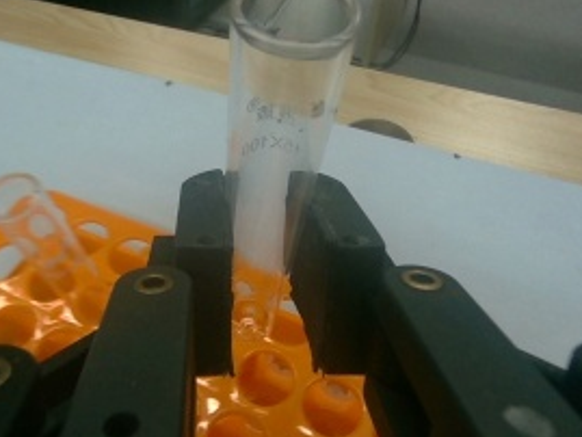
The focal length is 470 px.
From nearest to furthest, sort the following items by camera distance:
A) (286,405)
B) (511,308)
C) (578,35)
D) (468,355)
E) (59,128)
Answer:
(468,355), (286,405), (511,308), (59,128), (578,35)

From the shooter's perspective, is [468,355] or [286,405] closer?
[468,355]

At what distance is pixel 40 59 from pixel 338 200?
353mm

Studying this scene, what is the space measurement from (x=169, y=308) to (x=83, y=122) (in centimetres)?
28.0

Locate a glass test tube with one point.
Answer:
(284,161)

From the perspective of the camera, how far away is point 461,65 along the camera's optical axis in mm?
1567

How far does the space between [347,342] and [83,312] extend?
11.7 cm

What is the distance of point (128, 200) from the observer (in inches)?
10.32

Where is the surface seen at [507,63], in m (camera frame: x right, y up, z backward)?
(0.676, 0.490, -1.590)

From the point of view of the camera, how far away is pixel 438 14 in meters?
1.770

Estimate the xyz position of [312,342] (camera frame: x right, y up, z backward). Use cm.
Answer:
(0.4, -2.3, -8.9)

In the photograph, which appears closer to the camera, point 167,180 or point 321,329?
point 321,329

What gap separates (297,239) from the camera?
0.299 feet

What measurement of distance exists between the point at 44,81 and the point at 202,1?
4.762ft

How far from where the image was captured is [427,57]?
1.585 meters

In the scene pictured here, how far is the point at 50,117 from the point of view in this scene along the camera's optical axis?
305 mm

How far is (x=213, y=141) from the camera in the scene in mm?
299

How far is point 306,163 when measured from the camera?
7.5 cm
